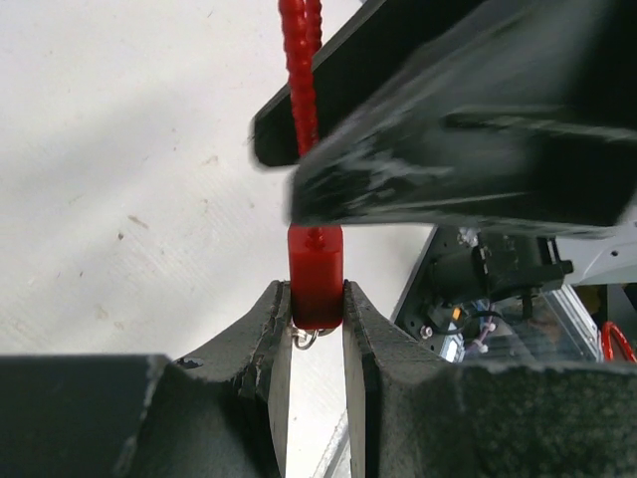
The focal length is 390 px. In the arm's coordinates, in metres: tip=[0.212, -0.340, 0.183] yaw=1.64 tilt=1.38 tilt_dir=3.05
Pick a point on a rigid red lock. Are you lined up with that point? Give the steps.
Rigid red lock: pixel (315, 248)
Where the gripper would land, going straight down: (319, 290)
Gap right in the picture ≈ -0.021 m
Gap up in the picture ≈ 0.003 m
Picture right, in the arm's axes = (cos(yaw), sin(yaw)) = (cos(1.64), sin(1.64)) = (-0.069, 0.998)
Picture up, in the arm's axes = (-sin(yaw), cos(yaw)) = (-0.998, -0.069)
Move = gap right × picture right + gap up × picture up = -0.021 × (-0.069, 0.998) + 0.003 × (-0.998, -0.069) = (-0.002, -0.021) m
Goal = tip + move = (0.212, -0.340) + (-0.002, -0.021) = (0.210, -0.361) m
Length of the move = √((-0.002)² + (-0.021)²) = 0.021 m
Lined up (within 0.02 m)? 0.021 ≥ 0.02, so no
